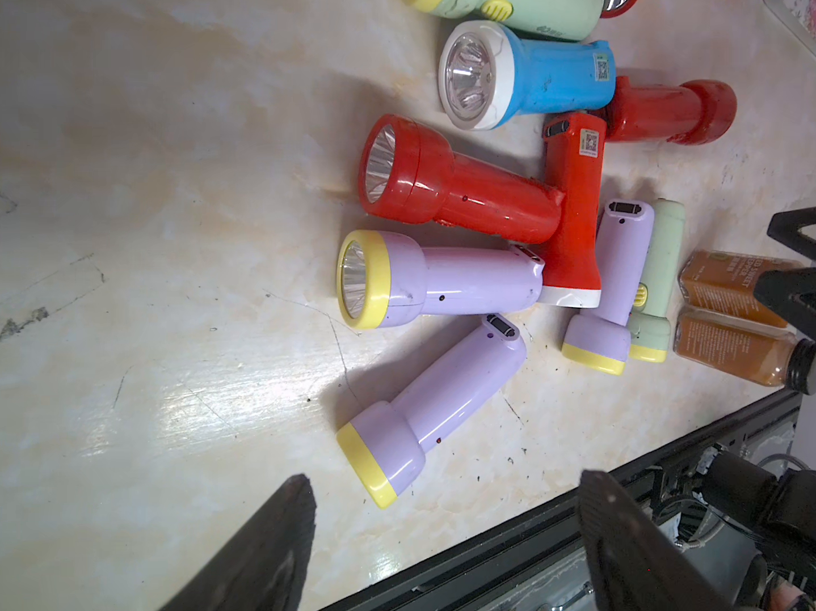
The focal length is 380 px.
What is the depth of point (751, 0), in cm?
35.8
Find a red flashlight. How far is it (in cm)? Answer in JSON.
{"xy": [685, 113], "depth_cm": 27.8}
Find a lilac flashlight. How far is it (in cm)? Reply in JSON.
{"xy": [598, 337], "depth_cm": 27.2}
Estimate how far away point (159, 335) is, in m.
0.168
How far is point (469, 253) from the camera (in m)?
0.209
